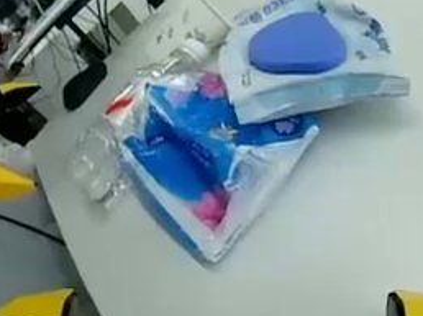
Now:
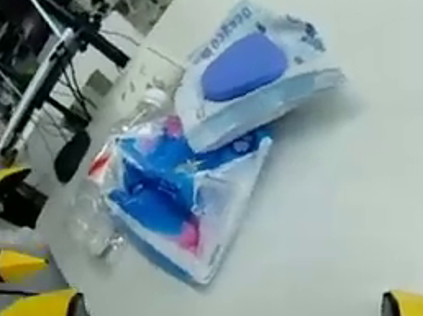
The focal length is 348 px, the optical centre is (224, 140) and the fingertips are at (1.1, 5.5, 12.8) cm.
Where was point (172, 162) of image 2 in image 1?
[206, 124]
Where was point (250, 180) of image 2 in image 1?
[289, 165]
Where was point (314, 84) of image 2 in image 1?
[379, 87]
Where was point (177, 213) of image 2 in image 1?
[204, 182]
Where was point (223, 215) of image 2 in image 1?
[253, 195]
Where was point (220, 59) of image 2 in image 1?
[271, 28]
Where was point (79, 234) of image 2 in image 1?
[80, 173]
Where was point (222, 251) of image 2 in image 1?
[240, 230]
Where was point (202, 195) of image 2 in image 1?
[239, 171]
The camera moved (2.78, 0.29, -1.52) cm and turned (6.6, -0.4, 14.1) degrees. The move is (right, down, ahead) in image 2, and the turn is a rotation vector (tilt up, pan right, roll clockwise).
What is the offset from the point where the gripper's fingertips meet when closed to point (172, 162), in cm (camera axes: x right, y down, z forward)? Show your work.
Match in image 1: (206, 124)
Lens distortion: small
With the camera's turn undone = (206, 124) rotated by (-6.6, 0.4, -14.1) degrees = (210, 168)
Parallax in x = 210 - 172 = 38 px
Pixels from centre = 210 - 224 = -14 px
Depth = (focal length * move right - pixels from centre * move ahead) / parallax = (348 * 2.78 - (-14) * (-1.52)) / 38 = (967.44 - 21.28) / 38 = 946.16 / 38 = 24.9 cm
Right of the camera = (x - centre x) * depth / focal length = (172 - 224) * 24.9 / 348 = -3.7 cm
Down from the camera = (y - centre y) * depth / focal length = (162 - 140) * 24.9 / 348 = 1.6 cm
Offset = (right, down, depth) - fingertips = (-3.7, 1.6, 24.9) - (1.1, 5.5, 12.8) = (-4.8, -3.9, 12.1) cm
Between the fingers? no
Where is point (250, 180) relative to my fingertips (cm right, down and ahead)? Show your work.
Match in image 1: (289, 165)
Lens distortion: small
With the camera's turn undone = (289, 165) rotated by (-6.6, 0.4, -14.1) degrees = (301, 188)
Parallax in x = 301 - 250 = 51 px
Pixels from centre = 301 - 224 = 77 px
Depth = (focal length * move right - pixels from centre * move ahead) / parallax = (348 * 2.78 - 77 * (-1.52)) / 51 = (967.44 - (-117.04)) / 51 = 1084.48 / 51 = 21.3 cm
Right of the camera = (x - centre x) * depth / focal length = (250 - 224) * 21.3 / 348 = 1.6 cm
Down from the camera = (y - centre y) * depth / focal length = (180 - 140) * 21.3 / 348 = 2.4 cm
Offset = (right, down, depth) - fingertips = (1.6, 2.4, 21.3) - (1.1, 5.5, 12.8) = (0.5, -3.1, 8.5) cm
Between the fingers? no
